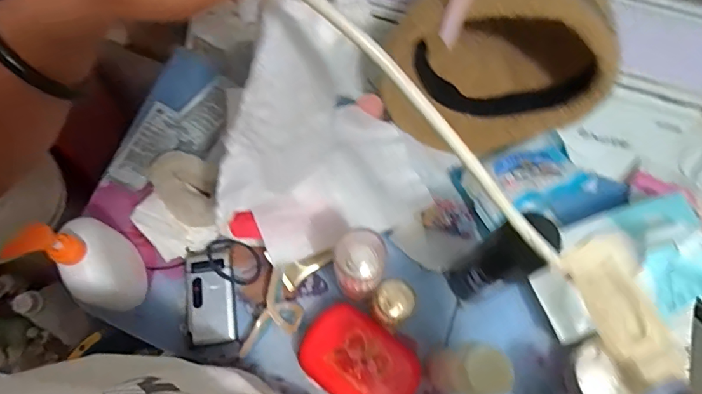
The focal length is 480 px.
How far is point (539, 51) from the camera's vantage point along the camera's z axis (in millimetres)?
587

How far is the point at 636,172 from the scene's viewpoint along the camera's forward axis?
597 mm

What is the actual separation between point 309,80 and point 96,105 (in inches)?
29.61

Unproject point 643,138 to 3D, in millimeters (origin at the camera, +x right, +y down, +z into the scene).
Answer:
(363, -73, 603)

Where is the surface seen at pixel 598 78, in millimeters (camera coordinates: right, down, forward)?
(248, -119, 487)

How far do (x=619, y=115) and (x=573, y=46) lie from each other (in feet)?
0.35

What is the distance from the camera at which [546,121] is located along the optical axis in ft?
1.80

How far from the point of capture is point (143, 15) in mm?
244

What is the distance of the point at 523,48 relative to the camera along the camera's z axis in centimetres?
58.7

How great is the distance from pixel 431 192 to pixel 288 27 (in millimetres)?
315

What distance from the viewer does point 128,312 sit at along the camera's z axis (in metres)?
0.54

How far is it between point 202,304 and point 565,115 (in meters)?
0.45

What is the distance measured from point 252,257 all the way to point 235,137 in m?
0.24

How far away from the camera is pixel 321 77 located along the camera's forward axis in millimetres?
348

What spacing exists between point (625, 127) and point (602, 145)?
1.29 inches

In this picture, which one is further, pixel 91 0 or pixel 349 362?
pixel 349 362

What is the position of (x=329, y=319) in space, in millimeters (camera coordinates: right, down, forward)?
(-23, 127, 501)

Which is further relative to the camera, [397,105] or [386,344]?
[397,105]

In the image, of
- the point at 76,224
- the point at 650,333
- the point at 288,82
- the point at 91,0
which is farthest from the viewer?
the point at 76,224

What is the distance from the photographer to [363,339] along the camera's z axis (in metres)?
0.49

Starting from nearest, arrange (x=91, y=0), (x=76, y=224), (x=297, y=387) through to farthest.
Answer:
(x=91, y=0), (x=76, y=224), (x=297, y=387)

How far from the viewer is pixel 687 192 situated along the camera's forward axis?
582mm

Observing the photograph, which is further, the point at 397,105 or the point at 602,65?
the point at 397,105
